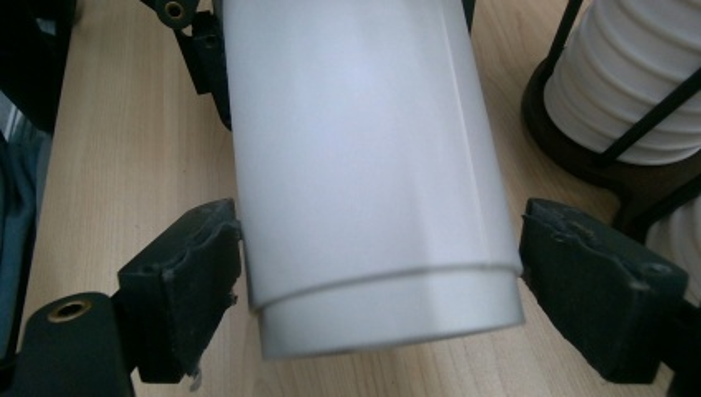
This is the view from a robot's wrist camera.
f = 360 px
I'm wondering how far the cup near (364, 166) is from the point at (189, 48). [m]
0.083 meters.

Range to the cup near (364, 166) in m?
0.068 meters.

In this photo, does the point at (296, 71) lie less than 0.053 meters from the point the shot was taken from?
No.

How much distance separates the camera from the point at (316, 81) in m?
0.071 meters.

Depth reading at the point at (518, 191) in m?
0.206 meters.

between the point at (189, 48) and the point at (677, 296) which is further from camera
The point at (189, 48).

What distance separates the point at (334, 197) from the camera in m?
0.069 meters.

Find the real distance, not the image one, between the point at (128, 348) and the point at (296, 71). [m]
0.062 meters.

